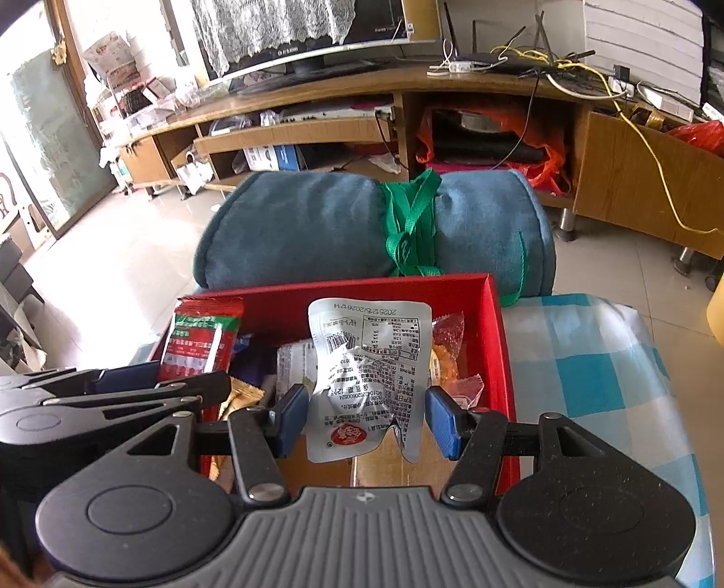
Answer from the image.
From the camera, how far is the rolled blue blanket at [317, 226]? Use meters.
0.313 m
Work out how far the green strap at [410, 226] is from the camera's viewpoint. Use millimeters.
296 mm
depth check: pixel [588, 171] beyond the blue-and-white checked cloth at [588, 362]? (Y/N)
Y
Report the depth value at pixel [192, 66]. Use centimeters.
88.1 cm
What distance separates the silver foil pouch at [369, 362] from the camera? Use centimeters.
14.2 cm
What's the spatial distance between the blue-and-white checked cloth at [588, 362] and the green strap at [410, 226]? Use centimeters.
20.0 cm
